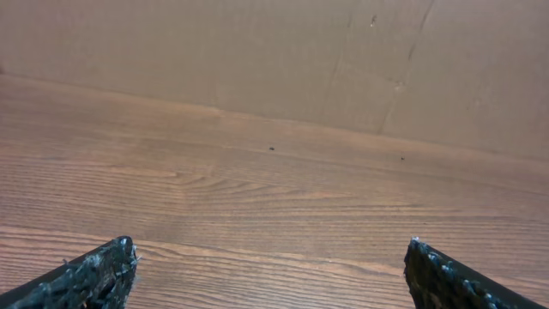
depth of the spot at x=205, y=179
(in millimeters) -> 390 millimeters, roughly.
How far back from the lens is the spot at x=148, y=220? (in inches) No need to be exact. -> 12 inches, roughly.
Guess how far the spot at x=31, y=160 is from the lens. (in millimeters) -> The depth is 359 millimeters.
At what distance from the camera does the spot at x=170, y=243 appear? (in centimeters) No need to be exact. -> Approximately 29 centimeters.
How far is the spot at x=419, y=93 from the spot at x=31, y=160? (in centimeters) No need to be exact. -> Around 70 centimeters.
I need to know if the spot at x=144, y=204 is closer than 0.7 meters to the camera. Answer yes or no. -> yes
